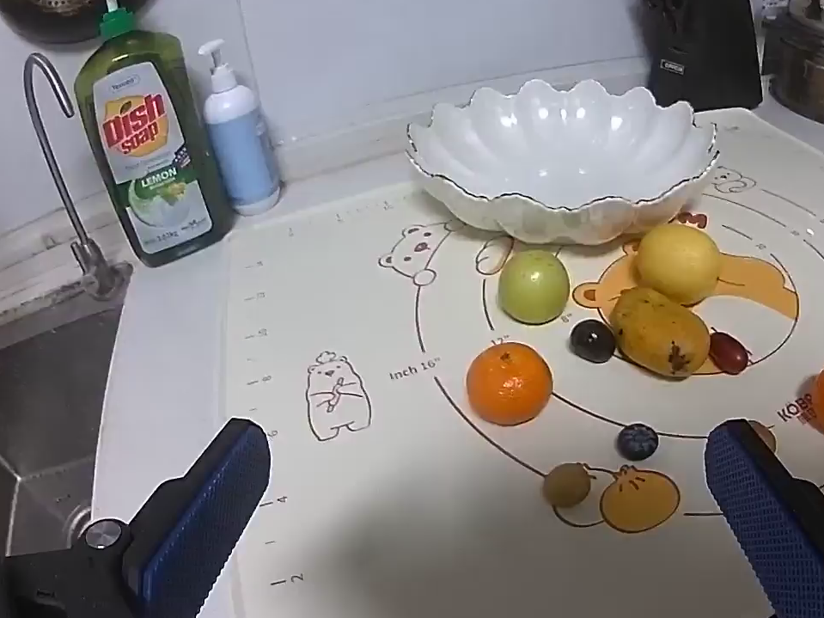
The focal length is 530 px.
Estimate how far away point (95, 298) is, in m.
0.45
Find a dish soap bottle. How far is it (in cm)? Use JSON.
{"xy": [155, 144], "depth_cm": 39.8}
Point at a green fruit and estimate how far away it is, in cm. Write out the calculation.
Pixel: (534, 286)
Opposite edges: (534, 249), (534, 325)
Span in the image = 325 - 249 = 76 px
Real span: about 5.0 cm
Distance = focal length * real span / span in the image = 530 * 5.0 / 76 = 34.9 cm
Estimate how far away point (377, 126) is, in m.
0.59
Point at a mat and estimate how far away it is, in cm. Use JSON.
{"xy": [408, 591], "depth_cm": 21.5}
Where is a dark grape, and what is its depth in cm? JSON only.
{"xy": [593, 339], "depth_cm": 31.6}
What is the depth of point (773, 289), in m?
0.37
